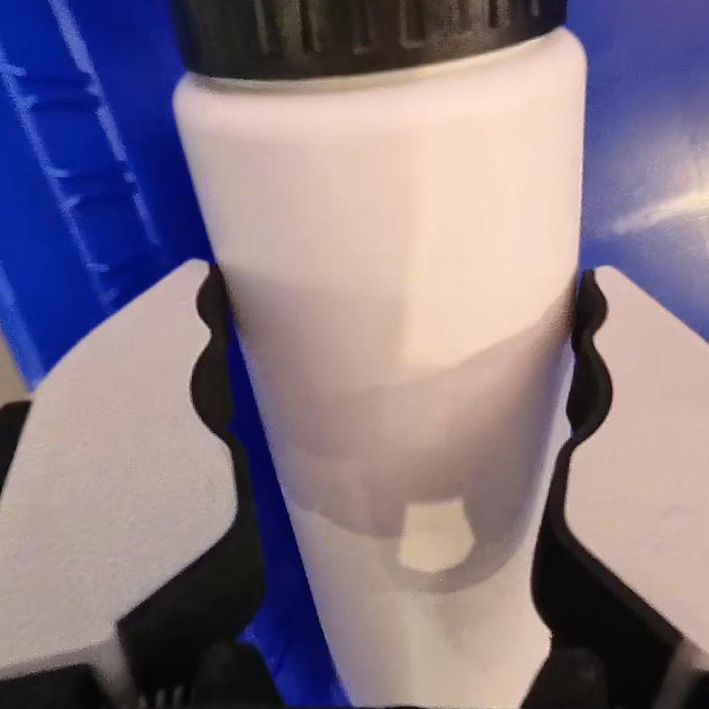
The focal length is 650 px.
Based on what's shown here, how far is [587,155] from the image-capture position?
196 mm

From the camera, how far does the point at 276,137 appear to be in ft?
0.292

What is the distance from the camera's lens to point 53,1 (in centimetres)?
16.4

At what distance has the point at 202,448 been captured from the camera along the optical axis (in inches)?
3.35

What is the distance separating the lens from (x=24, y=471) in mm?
83

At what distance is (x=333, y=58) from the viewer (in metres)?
0.082

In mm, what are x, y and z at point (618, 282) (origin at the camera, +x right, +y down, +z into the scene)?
(48, -14, 114)

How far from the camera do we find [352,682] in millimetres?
174

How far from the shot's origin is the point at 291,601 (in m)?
0.214

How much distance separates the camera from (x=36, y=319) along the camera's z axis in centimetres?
14.5
